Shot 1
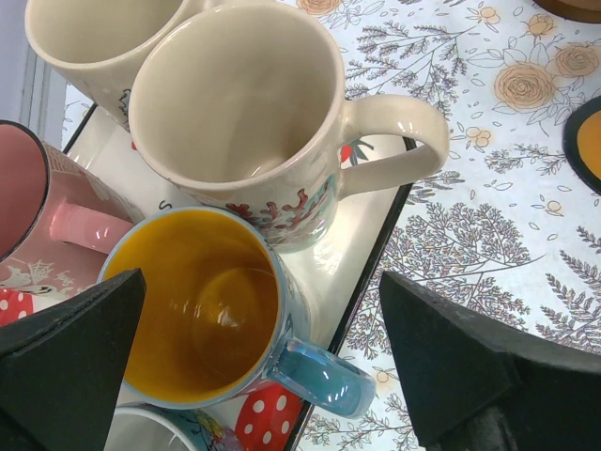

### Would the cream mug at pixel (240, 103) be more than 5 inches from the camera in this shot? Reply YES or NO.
YES

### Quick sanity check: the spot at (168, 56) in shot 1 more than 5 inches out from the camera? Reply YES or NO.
YES

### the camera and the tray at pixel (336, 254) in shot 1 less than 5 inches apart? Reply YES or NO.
NO

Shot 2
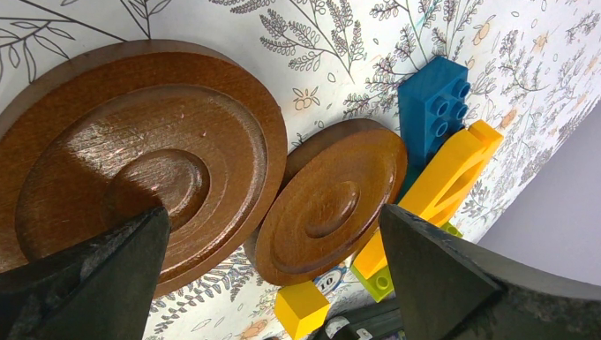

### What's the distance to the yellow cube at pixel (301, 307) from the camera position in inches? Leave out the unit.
9.6

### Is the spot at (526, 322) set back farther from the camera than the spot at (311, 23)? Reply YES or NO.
NO

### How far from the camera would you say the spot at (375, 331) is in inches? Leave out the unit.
13.2

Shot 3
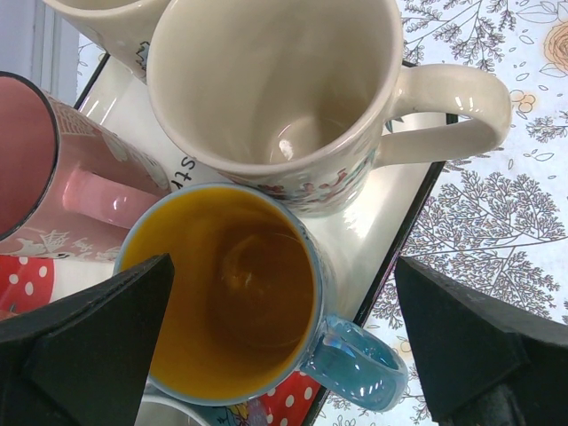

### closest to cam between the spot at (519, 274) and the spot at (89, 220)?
spot at (89, 220)

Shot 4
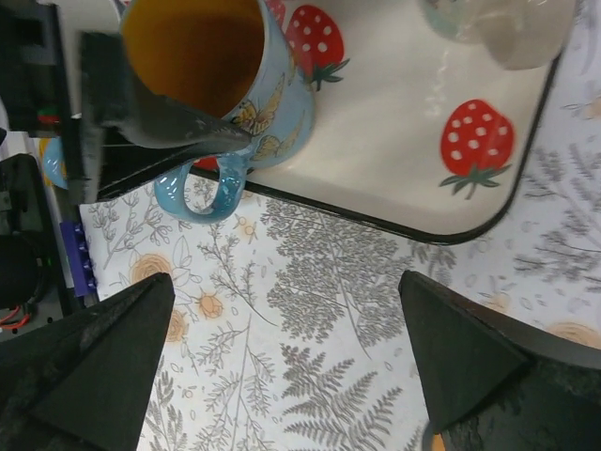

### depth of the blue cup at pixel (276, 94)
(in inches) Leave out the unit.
8.2

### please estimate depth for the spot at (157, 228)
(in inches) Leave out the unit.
12.9

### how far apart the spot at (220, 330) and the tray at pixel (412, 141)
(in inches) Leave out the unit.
7.8

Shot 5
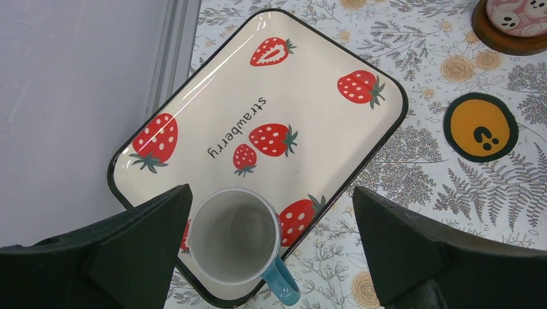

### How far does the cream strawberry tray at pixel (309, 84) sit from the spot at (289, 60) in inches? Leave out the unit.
1.9

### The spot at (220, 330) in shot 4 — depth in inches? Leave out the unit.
12.3

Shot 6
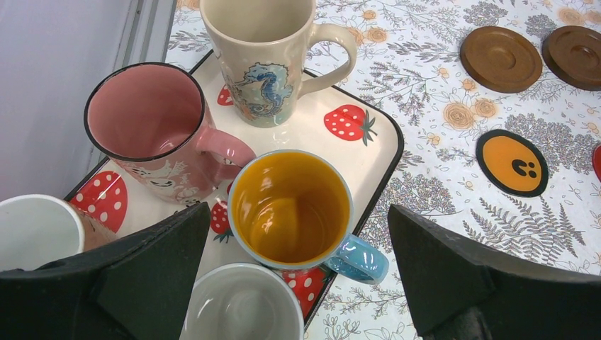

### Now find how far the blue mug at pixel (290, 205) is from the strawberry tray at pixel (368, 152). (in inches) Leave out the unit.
4.5

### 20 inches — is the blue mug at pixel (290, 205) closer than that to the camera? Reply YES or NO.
YES

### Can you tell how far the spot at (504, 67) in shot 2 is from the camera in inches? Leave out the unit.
10.7

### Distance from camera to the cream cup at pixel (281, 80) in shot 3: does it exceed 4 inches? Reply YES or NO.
YES

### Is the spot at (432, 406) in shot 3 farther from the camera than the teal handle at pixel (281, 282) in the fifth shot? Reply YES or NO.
NO

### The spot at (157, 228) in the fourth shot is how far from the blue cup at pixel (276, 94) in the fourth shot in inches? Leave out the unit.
6.8

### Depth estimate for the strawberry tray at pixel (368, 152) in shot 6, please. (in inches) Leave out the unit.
14.0

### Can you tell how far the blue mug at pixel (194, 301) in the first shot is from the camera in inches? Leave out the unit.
10.2

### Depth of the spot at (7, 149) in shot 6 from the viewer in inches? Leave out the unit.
10.4

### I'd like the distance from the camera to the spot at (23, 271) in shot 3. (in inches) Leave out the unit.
11.4

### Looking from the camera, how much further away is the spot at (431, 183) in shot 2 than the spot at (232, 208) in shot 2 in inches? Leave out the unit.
2.6

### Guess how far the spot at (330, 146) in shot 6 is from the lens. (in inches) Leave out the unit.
14.0

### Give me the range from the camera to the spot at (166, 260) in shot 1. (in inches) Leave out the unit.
8.1

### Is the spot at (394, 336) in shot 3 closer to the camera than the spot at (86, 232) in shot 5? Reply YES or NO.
NO

